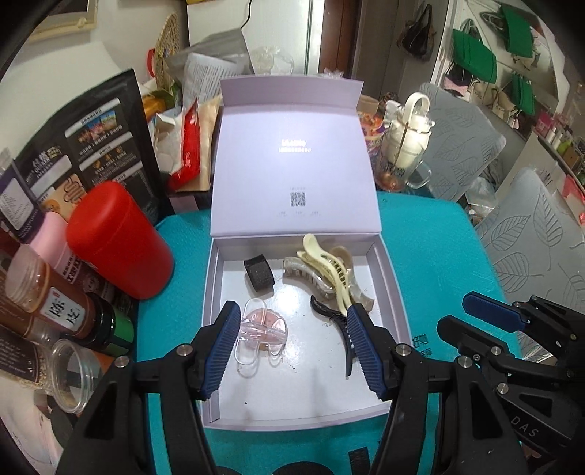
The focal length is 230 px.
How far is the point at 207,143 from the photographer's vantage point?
0.298 meters

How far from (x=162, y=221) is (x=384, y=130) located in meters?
0.455

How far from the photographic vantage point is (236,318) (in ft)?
0.358

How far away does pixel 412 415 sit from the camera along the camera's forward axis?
1.71 inches

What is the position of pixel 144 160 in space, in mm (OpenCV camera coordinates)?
(-211, -124, 255)

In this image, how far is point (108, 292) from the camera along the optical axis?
251mm

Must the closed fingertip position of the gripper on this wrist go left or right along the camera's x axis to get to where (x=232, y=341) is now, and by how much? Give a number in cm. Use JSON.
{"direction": "left", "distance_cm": 2.8}

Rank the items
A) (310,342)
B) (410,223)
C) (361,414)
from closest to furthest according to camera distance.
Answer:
1. (361,414)
2. (310,342)
3. (410,223)

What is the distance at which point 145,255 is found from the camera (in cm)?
23.8

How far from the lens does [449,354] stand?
24.1 cm

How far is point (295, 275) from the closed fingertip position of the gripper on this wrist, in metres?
0.168

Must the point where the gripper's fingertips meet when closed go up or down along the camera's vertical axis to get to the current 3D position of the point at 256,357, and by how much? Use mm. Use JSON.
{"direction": "down", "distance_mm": 96}

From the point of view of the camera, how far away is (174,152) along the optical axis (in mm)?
289

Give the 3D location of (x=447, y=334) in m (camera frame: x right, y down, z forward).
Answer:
(0.102, 0.057, 0.112)

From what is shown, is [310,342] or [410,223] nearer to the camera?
[310,342]

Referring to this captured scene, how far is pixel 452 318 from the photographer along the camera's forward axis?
110 millimetres

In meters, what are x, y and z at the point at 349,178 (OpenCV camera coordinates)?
(0.081, -0.096, 0.293)

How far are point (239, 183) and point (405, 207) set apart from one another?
300 mm

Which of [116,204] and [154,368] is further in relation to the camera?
[116,204]

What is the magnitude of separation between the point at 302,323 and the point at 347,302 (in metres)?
0.063

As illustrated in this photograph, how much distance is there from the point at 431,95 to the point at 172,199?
3.009 feet

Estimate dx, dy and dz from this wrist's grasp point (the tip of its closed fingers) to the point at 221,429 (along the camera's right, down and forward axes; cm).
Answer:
(-6.5, 13.5, 2.1)

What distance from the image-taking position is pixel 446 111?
0.547 metres

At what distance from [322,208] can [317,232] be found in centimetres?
3.2

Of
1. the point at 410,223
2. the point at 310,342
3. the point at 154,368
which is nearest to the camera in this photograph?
the point at 154,368

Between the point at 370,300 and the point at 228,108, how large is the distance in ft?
1.165
